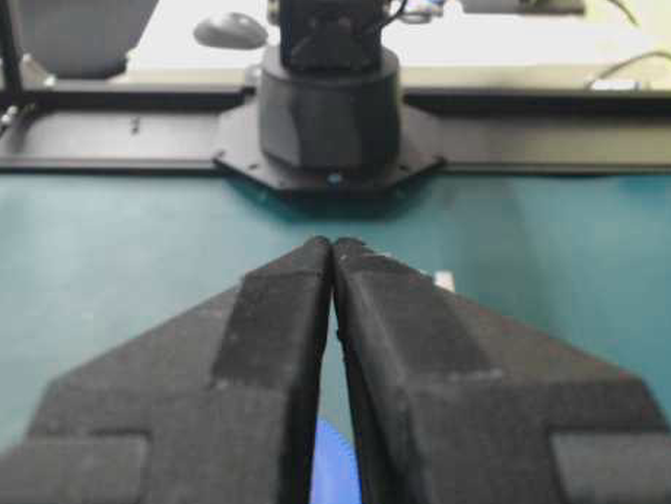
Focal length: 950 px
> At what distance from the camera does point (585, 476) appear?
Approximately 79 millimeters.
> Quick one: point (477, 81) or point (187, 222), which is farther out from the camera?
Point (477, 81).
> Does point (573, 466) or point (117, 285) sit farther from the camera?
Point (117, 285).
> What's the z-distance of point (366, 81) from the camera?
Approximately 733 millimeters.
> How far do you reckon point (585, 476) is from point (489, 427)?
Approximately 10 millimeters.
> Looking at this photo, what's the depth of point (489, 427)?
Approximately 85 millimeters.
